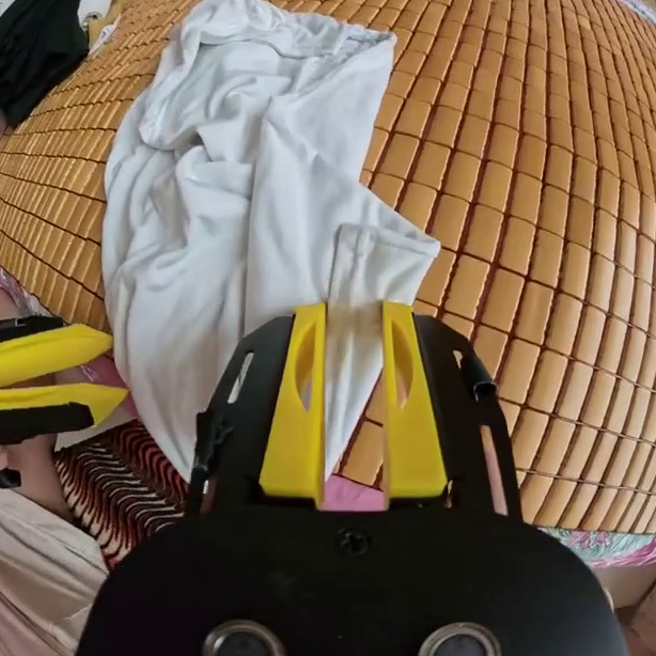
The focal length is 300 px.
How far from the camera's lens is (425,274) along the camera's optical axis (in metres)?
0.174

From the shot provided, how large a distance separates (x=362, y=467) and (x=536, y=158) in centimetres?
24.9

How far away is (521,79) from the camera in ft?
0.573

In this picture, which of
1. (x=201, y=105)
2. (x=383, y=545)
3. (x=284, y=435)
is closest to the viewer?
(x=383, y=545)

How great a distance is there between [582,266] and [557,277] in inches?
0.98

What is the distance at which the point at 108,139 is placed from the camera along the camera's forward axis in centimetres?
23.1

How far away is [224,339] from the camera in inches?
7.06

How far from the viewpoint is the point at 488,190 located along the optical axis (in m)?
0.171

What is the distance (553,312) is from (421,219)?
0.351 feet

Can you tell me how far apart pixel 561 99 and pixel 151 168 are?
0.365 meters

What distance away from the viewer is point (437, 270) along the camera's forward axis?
173 millimetres

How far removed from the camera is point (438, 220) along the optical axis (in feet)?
0.576

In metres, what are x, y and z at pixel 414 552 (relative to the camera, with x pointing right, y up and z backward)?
(0.014, -0.040, -0.043)

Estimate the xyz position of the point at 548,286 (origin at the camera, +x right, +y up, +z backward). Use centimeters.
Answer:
(14.4, 2.5, -16.1)

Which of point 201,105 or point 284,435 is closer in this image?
point 284,435

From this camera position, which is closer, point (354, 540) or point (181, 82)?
point (354, 540)

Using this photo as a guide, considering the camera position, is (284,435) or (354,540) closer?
(354,540)

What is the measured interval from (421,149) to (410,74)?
0.294 ft

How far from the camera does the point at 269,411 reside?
0.078m

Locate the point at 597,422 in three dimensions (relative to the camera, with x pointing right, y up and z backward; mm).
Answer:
(182, -69, -148)

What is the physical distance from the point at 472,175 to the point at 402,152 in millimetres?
53

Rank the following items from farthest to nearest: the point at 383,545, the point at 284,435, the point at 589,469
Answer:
the point at 589,469 > the point at 284,435 > the point at 383,545

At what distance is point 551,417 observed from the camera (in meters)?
0.157
